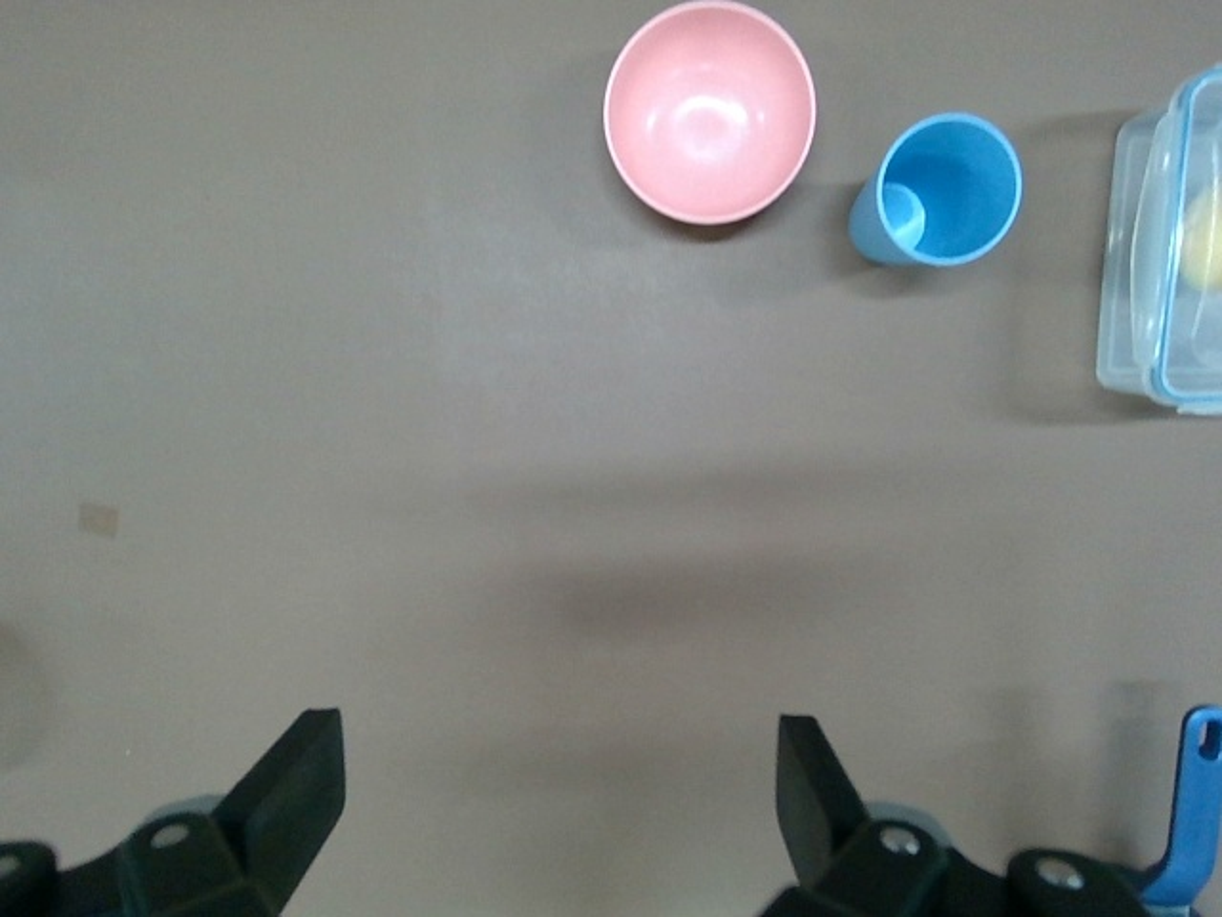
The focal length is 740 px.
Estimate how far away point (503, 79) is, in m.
0.519
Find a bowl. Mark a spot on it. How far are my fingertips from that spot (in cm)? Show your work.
Where the fingertips would meet: pixel (567, 730), depth ≈ 16.4 cm
Bowl: pixel (711, 86), depth ≈ 50.3 cm
Ahead = object depth - fingertip depth = 50.3 - 16.4 = 33.9 cm
Right of the fingertips ≈ 7.6 cm
Down from the fingertips ≈ -31.6 cm
Distance = √(ahead² + right² + down²) = √(33.9² + 7.6² + (-31.6)²) = 47.0 cm
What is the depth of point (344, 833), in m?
0.598
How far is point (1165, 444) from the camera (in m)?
0.543
